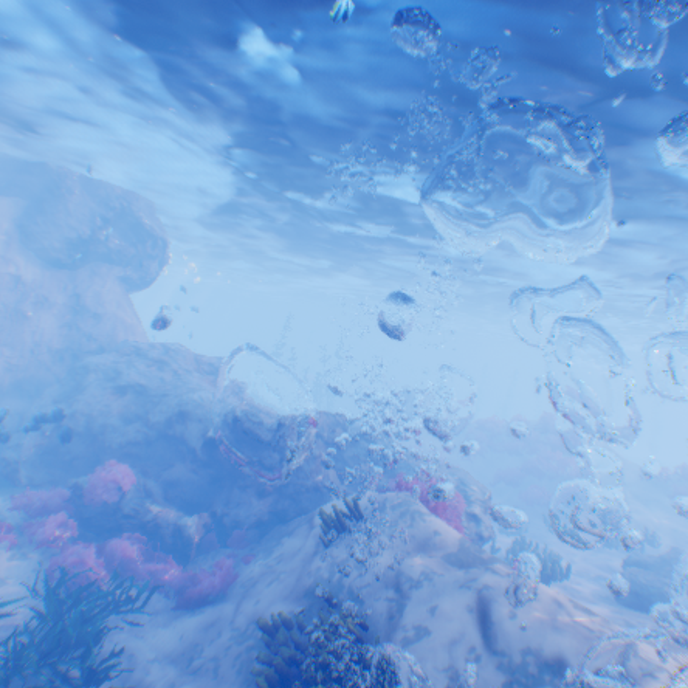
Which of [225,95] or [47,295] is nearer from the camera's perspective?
[225,95]

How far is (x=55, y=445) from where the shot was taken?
56.3ft

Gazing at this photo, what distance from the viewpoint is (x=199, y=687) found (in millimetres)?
9200

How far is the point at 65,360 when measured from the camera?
73.4 feet

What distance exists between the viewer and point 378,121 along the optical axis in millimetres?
13217

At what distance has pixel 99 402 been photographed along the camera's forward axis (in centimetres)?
1840

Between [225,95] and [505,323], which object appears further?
[505,323]

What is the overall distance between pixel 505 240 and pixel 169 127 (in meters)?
14.9

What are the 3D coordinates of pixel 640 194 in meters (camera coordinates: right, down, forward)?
(9.30, -4.70, 14.86)

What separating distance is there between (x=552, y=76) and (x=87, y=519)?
15885mm

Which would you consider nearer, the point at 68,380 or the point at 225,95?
the point at 225,95

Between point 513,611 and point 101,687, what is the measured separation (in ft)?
23.9

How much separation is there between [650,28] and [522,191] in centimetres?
828

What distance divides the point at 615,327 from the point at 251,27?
149 feet

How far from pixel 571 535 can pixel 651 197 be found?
51.0 ft

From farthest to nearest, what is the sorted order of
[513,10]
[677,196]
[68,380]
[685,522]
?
[685,522], [68,380], [677,196], [513,10]

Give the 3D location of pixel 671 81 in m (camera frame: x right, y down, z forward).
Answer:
(6.50, -5.21, 9.30)

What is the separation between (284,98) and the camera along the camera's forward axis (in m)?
12.9

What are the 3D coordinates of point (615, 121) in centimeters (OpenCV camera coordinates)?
(638, -521, 1109)

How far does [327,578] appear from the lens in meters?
10.1

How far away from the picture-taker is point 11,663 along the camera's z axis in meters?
9.02

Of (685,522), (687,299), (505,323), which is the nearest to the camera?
(685,522)

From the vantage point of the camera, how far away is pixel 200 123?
1545 cm
